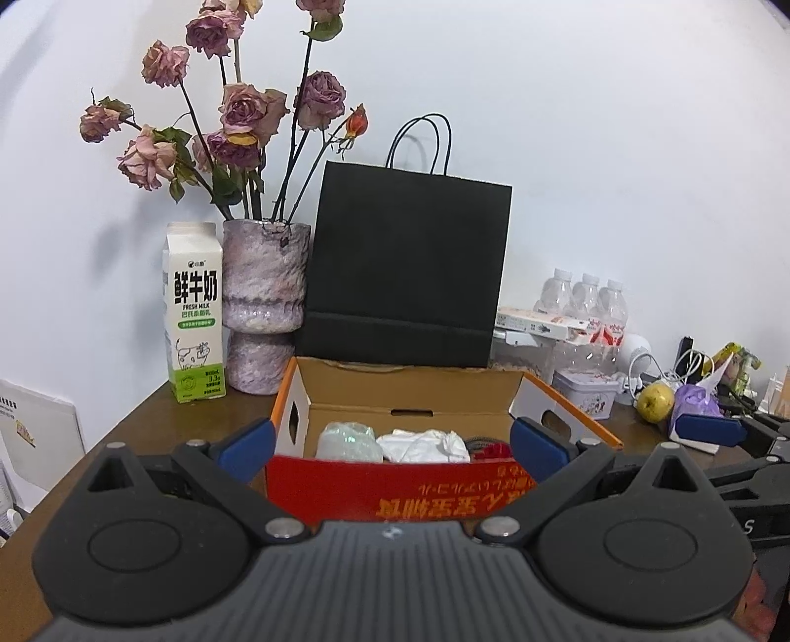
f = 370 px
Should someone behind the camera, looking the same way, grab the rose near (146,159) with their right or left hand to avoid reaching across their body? left
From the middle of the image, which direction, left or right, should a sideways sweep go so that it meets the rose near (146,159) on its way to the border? left
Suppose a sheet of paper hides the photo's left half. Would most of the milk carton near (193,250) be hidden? yes
